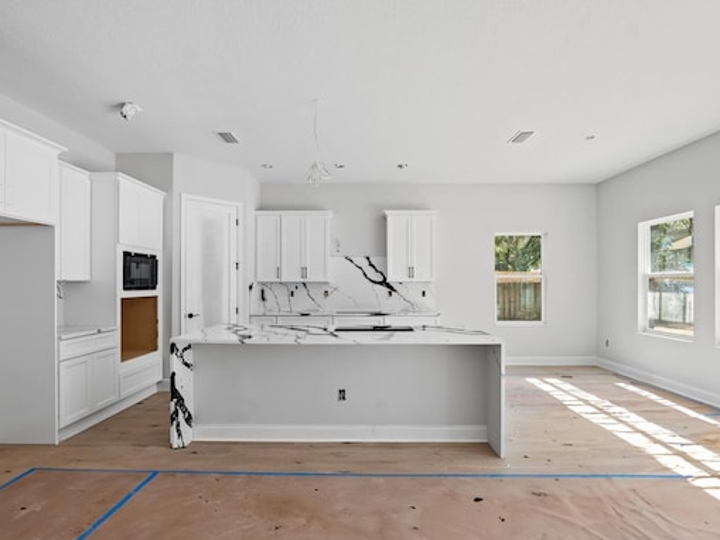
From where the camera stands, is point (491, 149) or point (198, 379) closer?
point (198, 379)

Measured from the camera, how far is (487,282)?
686 cm

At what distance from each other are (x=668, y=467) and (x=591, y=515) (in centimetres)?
106

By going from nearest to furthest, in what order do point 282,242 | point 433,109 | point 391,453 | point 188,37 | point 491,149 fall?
point 188,37, point 391,453, point 433,109, point 491,149, point 282,242

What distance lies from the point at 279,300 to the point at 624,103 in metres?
4.82

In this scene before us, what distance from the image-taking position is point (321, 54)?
3026 mm

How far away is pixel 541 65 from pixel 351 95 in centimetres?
141

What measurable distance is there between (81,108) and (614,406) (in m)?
5.76

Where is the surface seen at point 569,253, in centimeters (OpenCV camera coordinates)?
(317, -24, 691)

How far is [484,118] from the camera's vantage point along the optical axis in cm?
419

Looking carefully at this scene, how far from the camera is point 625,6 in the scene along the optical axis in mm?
2513

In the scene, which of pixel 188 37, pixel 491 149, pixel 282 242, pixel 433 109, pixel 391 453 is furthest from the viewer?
pixel 282 242

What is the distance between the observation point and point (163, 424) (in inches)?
160

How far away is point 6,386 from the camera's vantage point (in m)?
3.52

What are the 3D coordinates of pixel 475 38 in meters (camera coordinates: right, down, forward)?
(0.71, -1.42, 2.84)

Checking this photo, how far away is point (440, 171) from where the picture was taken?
620 centimetres

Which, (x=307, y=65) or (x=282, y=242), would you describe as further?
(x=282, y=242)

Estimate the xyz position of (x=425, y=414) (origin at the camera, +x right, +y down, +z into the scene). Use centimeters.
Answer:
(52, 115, 359)

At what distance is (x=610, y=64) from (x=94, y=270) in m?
4.62

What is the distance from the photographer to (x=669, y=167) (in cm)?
532

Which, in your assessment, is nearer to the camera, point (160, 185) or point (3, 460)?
point (3, 460)

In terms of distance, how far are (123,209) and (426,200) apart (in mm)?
4124

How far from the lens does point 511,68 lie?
3231 mm
